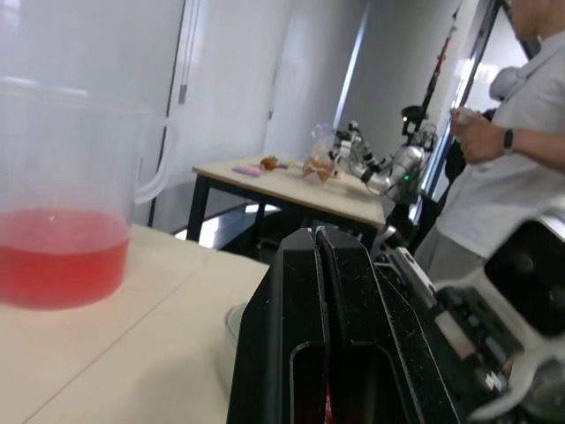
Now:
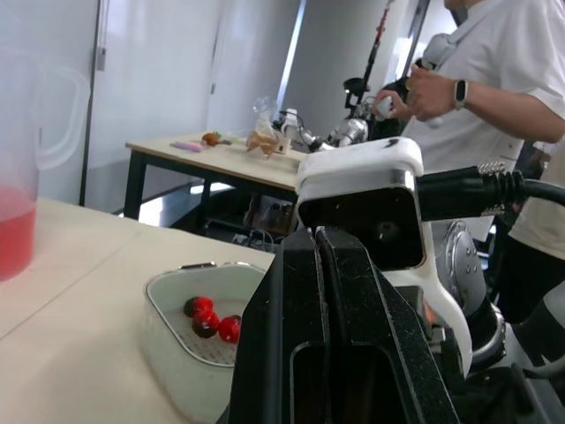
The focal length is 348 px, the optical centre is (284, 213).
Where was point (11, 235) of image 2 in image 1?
[110, 260]
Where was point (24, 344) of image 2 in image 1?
[122, 359]
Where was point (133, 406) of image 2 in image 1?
out of view
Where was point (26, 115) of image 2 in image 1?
[131, 159]
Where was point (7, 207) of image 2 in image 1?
[110, 236]
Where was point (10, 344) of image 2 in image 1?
[111, 357]
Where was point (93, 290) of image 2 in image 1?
[173, 312]
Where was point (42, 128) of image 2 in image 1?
[140, 168]
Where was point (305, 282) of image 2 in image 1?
on the gripper
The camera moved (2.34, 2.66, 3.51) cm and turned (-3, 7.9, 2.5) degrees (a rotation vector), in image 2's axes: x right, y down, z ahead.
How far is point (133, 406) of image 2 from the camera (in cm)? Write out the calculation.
Same point in image 1: out of view, so can't triangulate
Depth ≈ 28.8 cm
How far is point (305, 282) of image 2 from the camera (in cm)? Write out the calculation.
Same point in image 1: it moves with the camera, so can't triangulate
Depth ≈ 6.7 cm
